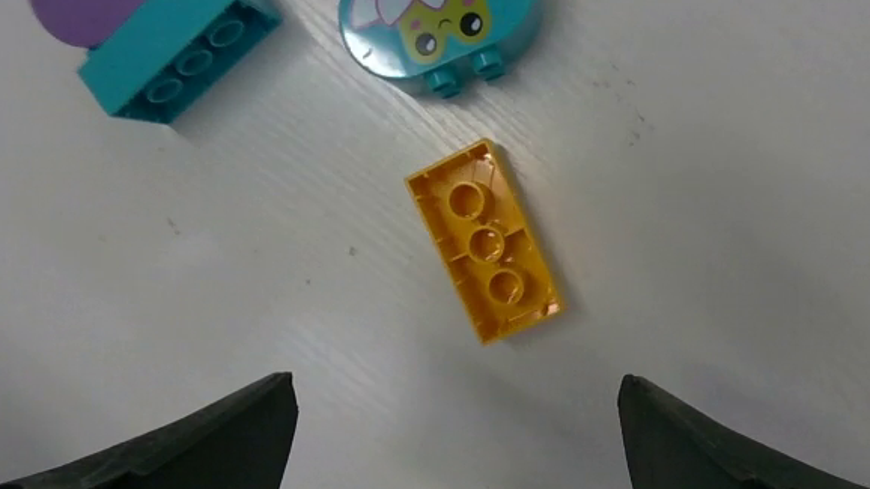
[request] If y grows downward from the top of the photo, does the yellow lego near (467, 199) have a smaller y than the teal brick near (209, 14)? Answer in JSON.
[reply] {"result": "no"}
[request] If the teal brick near (209, 14) gets towed away from the middle of the image, which side goes last, right or left? Answer in JSON.
[reply] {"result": "right"}
[request] If the image were rotated by 180 degrees, would the teal brick near (209, 14) lie to the left or right of the yellow lego near (467, 199)? Answer in JSON.
[reply] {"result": "right"}
